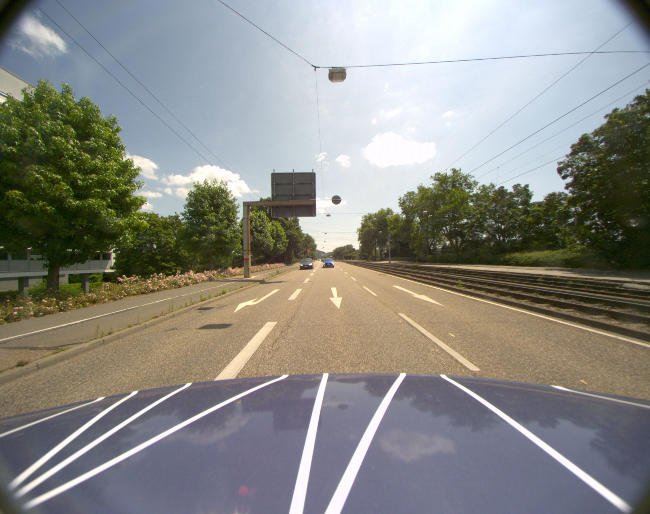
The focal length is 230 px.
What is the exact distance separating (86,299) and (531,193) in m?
47.5

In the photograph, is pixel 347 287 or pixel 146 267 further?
pixel 146 267

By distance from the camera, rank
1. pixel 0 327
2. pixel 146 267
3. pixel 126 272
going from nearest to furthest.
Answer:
pixel 0 327, pixel 146 267, pixel 126 272

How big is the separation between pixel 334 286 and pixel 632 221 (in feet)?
75.7

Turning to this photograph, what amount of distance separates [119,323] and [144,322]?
522 millimetres

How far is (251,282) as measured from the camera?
608 inches

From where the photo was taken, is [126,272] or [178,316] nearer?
[178,316]

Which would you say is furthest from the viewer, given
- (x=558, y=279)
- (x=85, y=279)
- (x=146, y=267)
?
(x=85, y=279)

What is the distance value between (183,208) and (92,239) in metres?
9.97

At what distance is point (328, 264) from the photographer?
3473 cm

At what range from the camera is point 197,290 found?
1183cm

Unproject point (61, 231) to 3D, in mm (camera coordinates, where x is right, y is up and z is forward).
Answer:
(-8240, 882, 7108)

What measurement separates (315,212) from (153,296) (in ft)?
38.4

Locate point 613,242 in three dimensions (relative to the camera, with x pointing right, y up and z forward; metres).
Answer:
(23.15, 1.36, 18.39)

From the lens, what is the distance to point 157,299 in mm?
9221

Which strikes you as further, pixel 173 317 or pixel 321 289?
pixel 321 289

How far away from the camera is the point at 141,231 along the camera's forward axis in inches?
388

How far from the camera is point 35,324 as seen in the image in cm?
593

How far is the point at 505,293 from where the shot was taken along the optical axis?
966cm

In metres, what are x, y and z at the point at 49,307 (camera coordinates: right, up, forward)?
(-7.96, -1.37, 6.56)

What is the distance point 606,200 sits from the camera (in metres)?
15.5

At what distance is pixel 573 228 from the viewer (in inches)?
841

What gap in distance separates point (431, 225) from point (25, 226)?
171 feet
